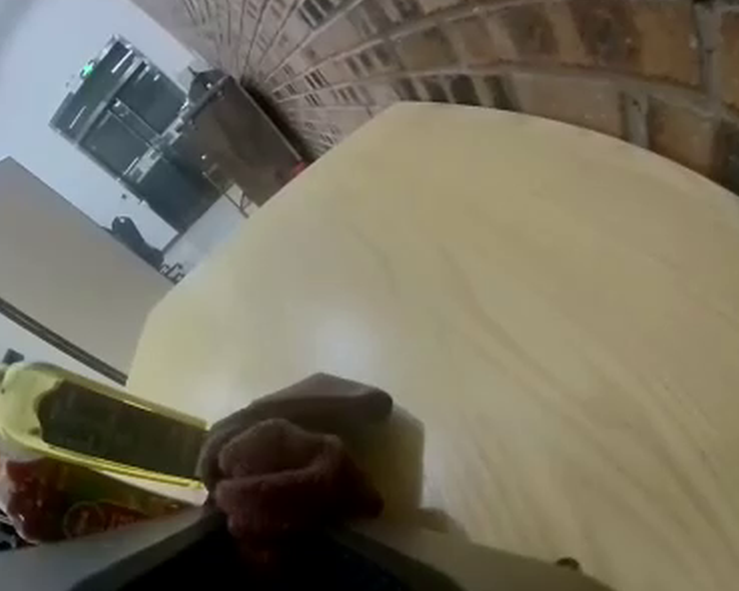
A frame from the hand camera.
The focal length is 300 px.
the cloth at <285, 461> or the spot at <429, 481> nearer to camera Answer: cloth at <285, 461>
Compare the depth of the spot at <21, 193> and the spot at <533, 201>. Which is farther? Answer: spot at <21, 193>
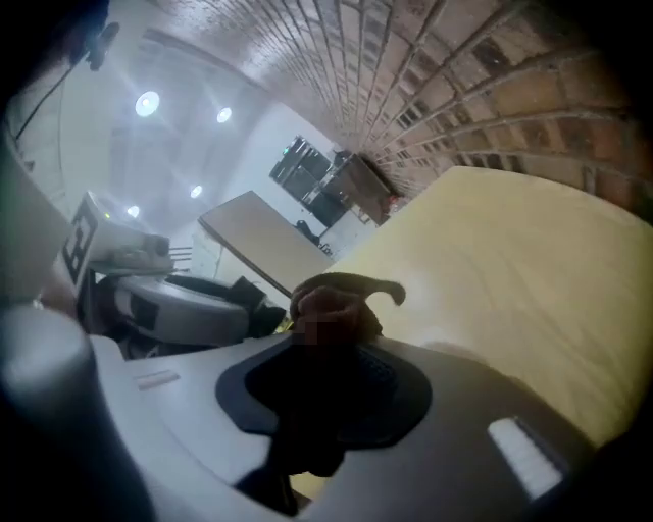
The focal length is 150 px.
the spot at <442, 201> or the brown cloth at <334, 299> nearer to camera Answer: brown cloth at <334, 299>
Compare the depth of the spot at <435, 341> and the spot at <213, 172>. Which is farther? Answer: spot at <213, 172>
